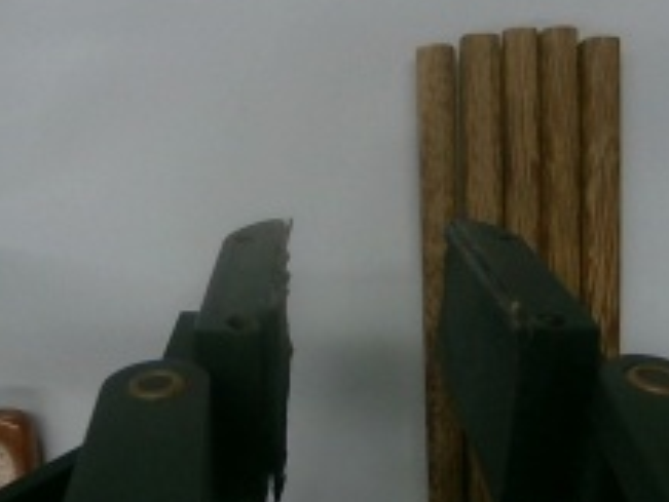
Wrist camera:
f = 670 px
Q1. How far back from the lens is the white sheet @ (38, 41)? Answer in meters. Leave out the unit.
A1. 0.136

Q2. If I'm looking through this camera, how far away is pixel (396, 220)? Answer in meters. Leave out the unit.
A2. 0.130

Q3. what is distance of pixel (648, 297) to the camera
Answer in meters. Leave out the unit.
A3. 0.128

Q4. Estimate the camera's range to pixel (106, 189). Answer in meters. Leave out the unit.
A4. 0.134

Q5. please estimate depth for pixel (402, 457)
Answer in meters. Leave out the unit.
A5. 0.129

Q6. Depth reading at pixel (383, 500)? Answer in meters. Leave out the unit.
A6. 0.129

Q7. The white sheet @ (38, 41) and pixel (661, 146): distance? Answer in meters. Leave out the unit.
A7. 0.126

